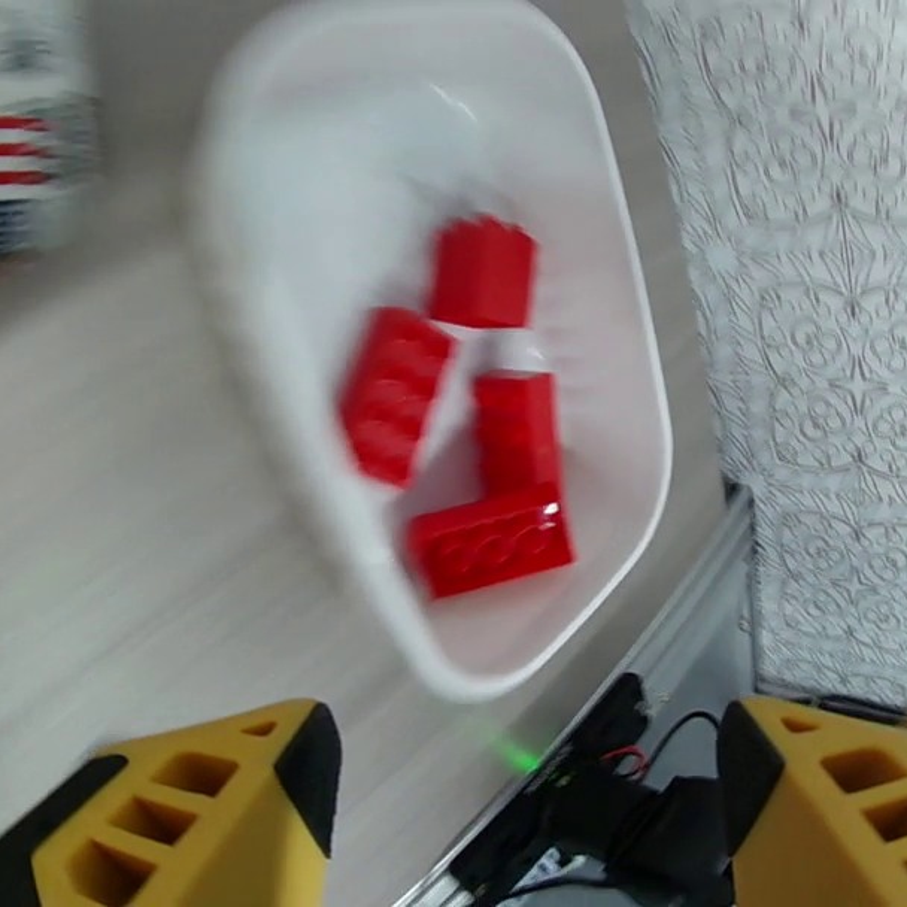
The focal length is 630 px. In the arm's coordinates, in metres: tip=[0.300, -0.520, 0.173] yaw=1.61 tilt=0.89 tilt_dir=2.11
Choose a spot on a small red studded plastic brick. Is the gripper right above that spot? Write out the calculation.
Small red studded plastic brick: at (391, 388)
Where the gripper would land: (180, 553)
Gap right in the picture ≈ 0.077 m
Gap up in the picture ≈ 0.055 m
Picture right, in the arm's axes = (cos(yaw), sin(yaw)) = (cos(1.61), sin(1.61)) = (-0.039, 0.999)
Picture up, in the arm's axes = (-sin(yaw), cos(yaw)) = (-0.999, -0.039)
Move = gap right × picture right + gap up × picture up = 0.077 × (-0.039, 0.999) + 0.055 × (-0.999, -0.039) = (-0.058, 0.075) m
Goal = tip + move = (0.300, -0.520) + (-0.058, 0.075) = (0.242, -0.445) m
Distance to move = √((-0.058)² + 0.075²) = 0.095 m
Lined up (within 0.02 m)? 0.095 ≥ 0.02, so no
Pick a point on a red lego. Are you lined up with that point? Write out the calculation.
Red lego: at (482, 288)
Where the gripper would land: (180, 553)
Gap right in the picture ≈ 0.109 m
Gap up in the picture ≈ 0.094 m
Picture right, in the arm's axes = (cos(yaw), sin(yaw)) = (cos(1.61), sin(1.61)) = (-0.039, 0.999)
Picture up, in the arm's axes = (-sin(yaw), cos(yaw)) = (-0.999, -0.039)
Move = gap right × picture right + gap up × picture up = 0.109 × (-0.039, 0.999) + 0.094 × (-0.999, -0.039) = (-0.098, 0.105) m
Goal = tip + move = (0.300, -0.520) + (-0.098, 0.105) = (0.202, -0.415) m
Distance to move = √((-0.098)² + 0.105²) = 0.144 m
Lined up (within 0.02 m)? 0.144 ≥ 0.02, so no
